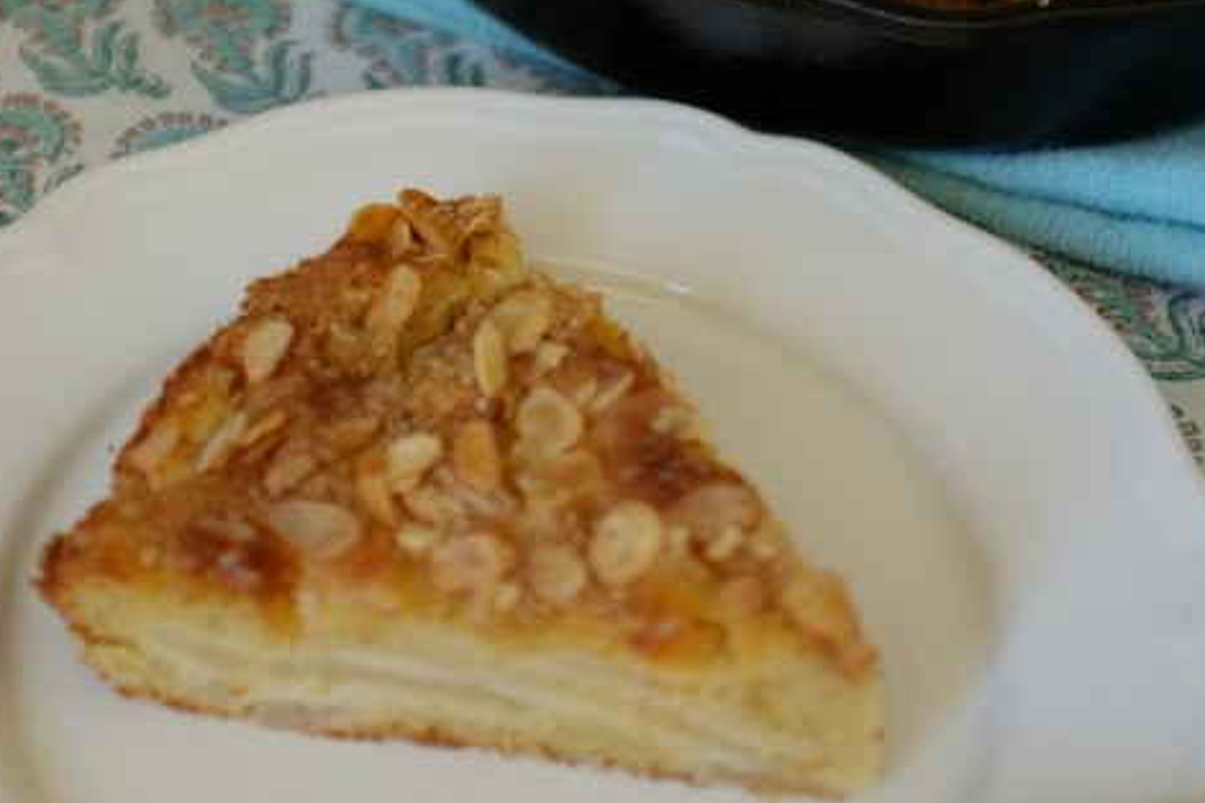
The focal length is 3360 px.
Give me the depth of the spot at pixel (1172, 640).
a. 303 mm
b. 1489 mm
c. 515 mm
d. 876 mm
c.
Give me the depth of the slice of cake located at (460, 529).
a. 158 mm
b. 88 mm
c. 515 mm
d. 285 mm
c.
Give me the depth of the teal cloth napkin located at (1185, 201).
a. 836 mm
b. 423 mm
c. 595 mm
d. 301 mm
c.
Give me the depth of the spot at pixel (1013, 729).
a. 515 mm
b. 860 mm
a.
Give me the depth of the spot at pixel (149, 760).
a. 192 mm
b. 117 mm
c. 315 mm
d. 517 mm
d.
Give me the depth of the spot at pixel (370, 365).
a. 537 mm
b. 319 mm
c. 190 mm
a.
